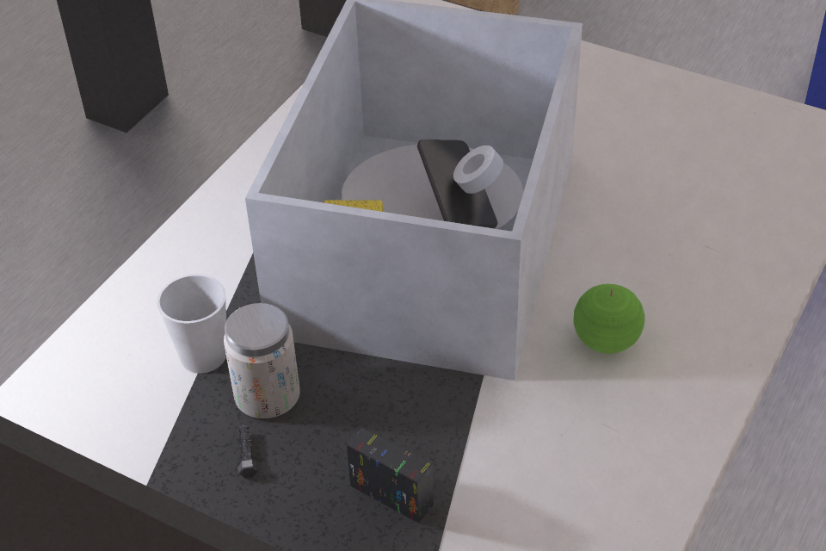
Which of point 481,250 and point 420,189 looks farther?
point 420,189

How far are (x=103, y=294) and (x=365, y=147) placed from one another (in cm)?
41.6

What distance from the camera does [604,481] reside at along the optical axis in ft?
4.663

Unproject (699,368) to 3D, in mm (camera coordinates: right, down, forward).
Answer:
(330, 106, 1531)

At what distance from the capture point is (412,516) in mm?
1386

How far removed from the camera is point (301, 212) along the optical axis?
1420 millimetres

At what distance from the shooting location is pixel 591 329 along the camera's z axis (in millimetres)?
1508

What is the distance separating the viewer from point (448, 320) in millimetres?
1481

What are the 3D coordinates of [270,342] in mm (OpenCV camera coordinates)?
(-151, 71, 1415)

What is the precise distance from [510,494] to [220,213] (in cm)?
57.7

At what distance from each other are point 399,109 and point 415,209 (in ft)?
0.658

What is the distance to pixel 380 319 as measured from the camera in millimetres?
1509

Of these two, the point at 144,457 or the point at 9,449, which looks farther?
the point at 144,457

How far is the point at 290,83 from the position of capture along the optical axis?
3.317 m

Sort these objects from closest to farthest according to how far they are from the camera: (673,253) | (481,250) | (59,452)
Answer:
1. (59,452)
2. (481,250)
3. (673,253)

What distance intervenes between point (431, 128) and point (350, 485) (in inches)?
22.73

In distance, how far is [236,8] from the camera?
3.560 m
